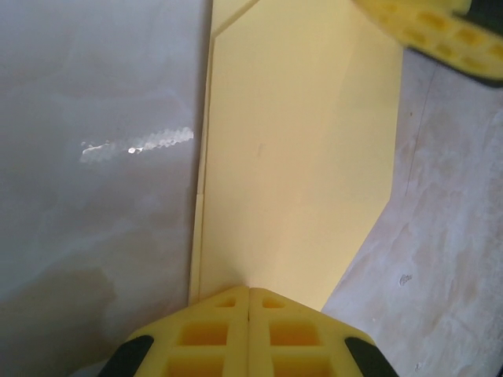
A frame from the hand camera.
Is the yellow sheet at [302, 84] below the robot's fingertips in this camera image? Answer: no
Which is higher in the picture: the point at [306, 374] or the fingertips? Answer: the fingertips
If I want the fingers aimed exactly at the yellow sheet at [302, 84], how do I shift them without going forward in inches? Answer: 0.7 right / 2.3 up
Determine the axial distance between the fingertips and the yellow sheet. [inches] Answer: 1.4
